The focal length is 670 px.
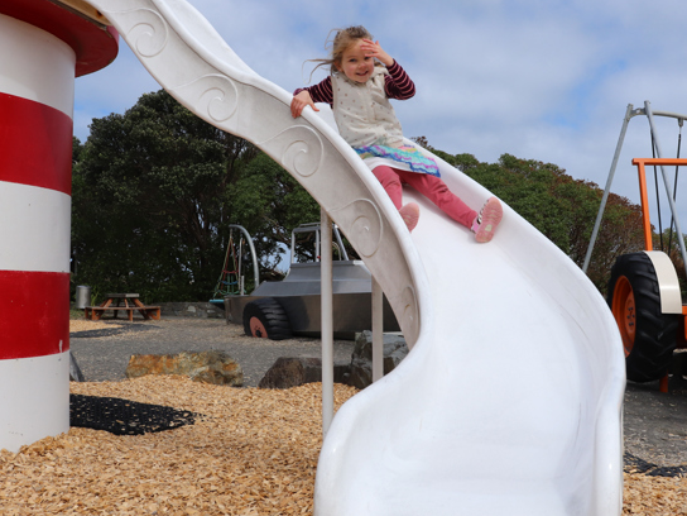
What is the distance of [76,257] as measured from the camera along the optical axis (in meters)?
20.1

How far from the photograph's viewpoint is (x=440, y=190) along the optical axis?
347 cm

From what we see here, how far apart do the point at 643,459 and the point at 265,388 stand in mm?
3203

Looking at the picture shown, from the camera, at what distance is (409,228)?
325cm

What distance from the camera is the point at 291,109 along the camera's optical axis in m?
3.02

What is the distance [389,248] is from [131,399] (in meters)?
3.17

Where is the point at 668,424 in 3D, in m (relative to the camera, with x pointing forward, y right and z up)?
(4.61, 2.29, -1.17)

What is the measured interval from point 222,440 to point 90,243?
17.5 metres

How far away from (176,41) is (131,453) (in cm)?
206

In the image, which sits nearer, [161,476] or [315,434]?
[161,476]

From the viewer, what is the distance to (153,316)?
52.8ft

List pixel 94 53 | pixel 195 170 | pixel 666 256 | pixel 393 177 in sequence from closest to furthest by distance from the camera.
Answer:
1. pixel 393 177
2. pixel 94 53
3. pixel 666 256
4. pixel 195 170

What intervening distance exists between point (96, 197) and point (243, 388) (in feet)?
46.8

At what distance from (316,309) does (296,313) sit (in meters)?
0.51

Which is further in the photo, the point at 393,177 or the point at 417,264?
the point at 393,177

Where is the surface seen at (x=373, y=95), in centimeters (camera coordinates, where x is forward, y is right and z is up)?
(349, 16, 85)

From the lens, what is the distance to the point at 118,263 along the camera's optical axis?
19.2 metres

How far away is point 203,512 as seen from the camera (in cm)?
256

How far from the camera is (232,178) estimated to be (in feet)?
62.5

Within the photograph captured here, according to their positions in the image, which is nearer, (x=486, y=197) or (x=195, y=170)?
(x=486, y=197)

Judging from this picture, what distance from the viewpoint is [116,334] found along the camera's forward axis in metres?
11.8

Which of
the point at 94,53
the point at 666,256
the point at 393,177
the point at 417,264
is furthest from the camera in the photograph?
the point at 666,256

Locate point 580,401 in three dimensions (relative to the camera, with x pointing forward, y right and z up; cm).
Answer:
(231, 83, -50)
